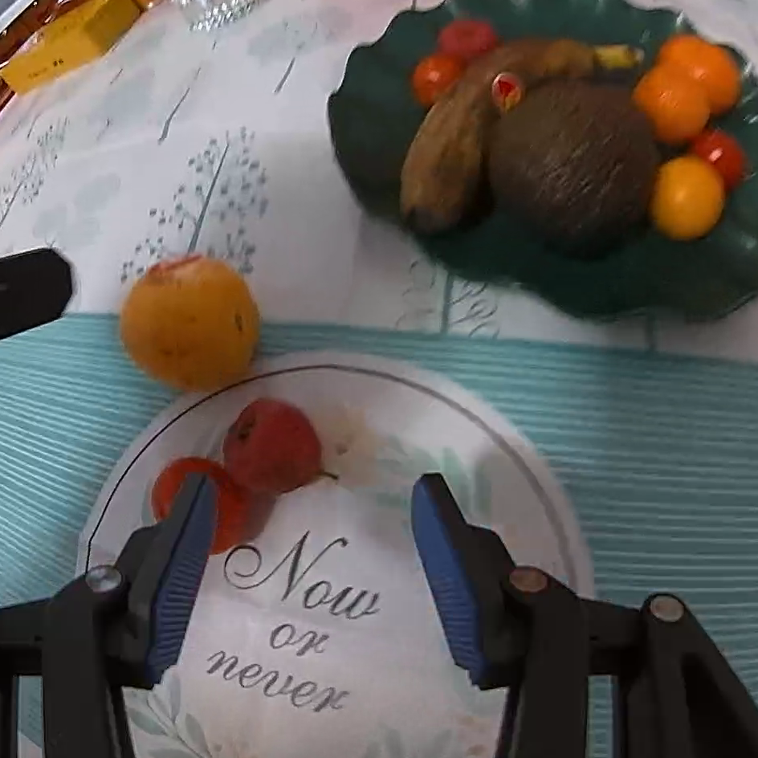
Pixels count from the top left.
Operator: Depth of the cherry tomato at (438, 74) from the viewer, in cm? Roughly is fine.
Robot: 21 cm
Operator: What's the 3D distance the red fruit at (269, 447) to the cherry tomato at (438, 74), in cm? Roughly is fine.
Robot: 19 cm
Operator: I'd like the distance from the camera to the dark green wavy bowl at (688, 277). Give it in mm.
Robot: 139 mm
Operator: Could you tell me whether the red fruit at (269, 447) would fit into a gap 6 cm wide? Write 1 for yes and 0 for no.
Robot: 1
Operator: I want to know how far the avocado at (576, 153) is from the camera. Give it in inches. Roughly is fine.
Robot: 5 in
